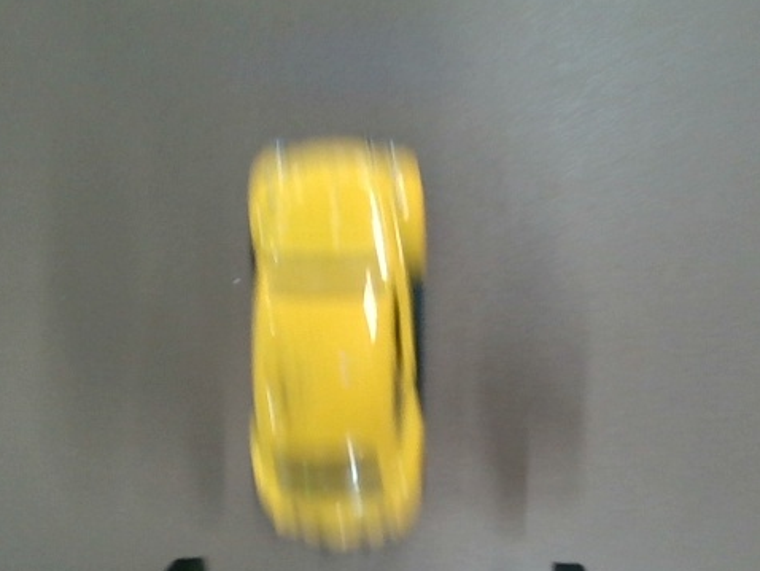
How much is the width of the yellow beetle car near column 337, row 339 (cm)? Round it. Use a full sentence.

The yellow beetle car near column 337, row 339 is roughly 4 centimetres across.

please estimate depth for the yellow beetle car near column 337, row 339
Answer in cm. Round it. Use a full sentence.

Relative to the camera, the yellow beetle car near column 337, row 339 sits at a depth of 13 centimetres.

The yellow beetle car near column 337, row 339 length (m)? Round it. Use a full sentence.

The longest measurement of the yellow beetle car near column 337, row 339 is around 0.12 metres.

